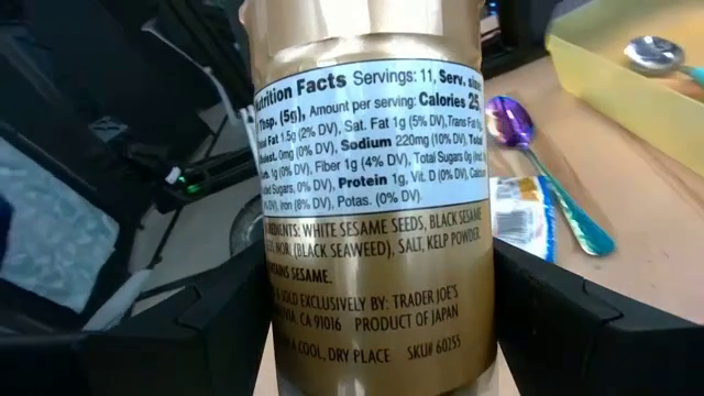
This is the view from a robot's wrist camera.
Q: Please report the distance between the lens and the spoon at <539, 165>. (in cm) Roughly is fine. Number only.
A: 33
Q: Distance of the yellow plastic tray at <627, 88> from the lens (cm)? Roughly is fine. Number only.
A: 28
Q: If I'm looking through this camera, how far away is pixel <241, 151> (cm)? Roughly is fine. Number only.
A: 62
